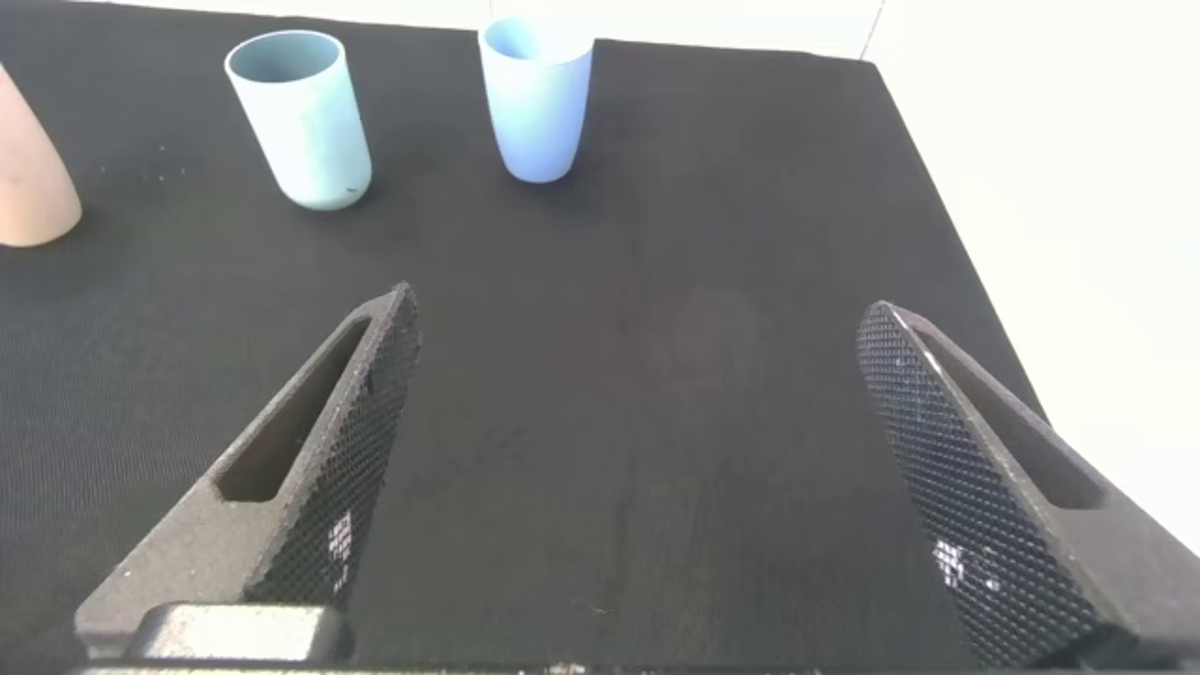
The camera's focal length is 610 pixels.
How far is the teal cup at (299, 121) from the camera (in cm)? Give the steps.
Physical span ≈ 6.6 cm
Edges: (255, 133), (357, 107)
Apparent span = √((357 − 255)² + (133 − 107)²) = 105 px
Distance = focal length × physical span ÷ apparent span = 610 × 6.6 ÷ 105 = 38.3 cm
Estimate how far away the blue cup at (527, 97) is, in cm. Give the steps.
Physical span ≈ 7.2 cm
Edges: (485, 95), (586, 102)
Apparent span = √((586 − 485)² + (102 − 95)²) = 101 px
Distance = focal length × physical span ÷ apparent span = 610 × 7.2 ÷ 101 = 43.5 cm
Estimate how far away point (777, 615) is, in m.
0.283
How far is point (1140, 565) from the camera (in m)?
0.072
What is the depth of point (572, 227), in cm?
44.6
